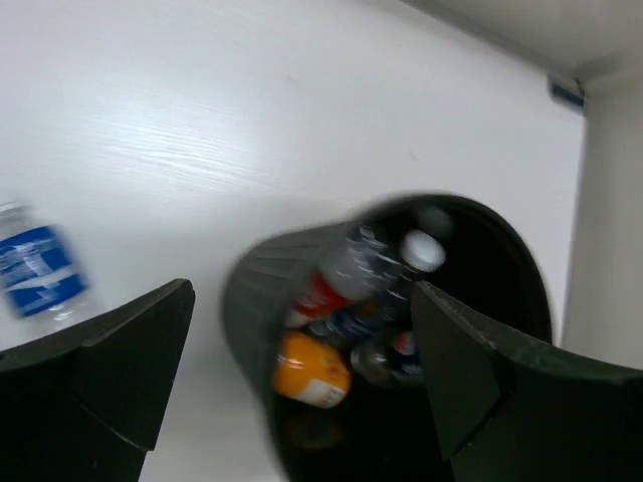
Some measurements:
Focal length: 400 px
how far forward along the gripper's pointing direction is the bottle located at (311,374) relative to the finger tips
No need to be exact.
6cm
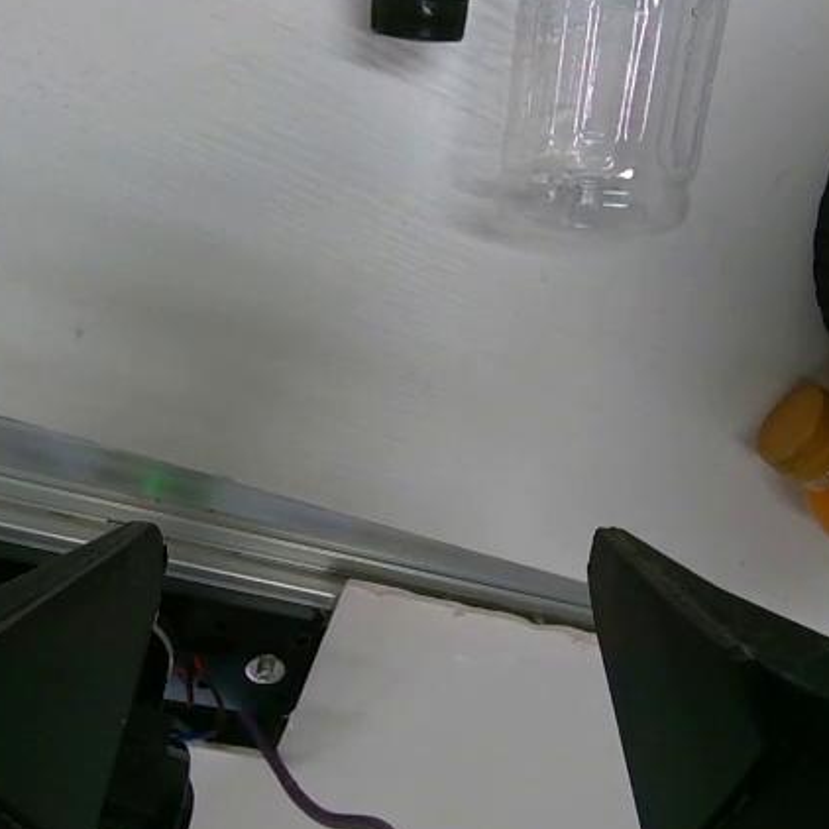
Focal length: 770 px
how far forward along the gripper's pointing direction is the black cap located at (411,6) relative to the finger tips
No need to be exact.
17cm
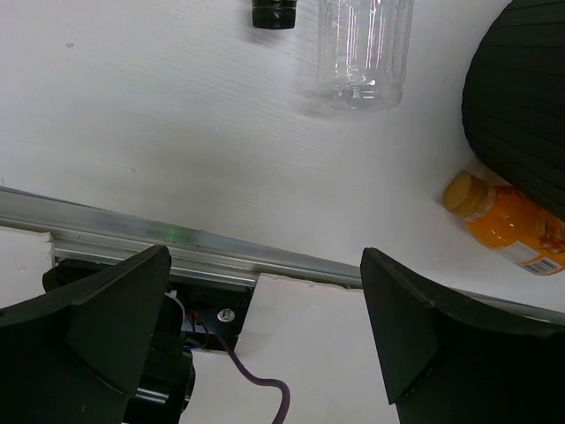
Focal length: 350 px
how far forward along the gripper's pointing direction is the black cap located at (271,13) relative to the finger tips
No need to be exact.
17cm
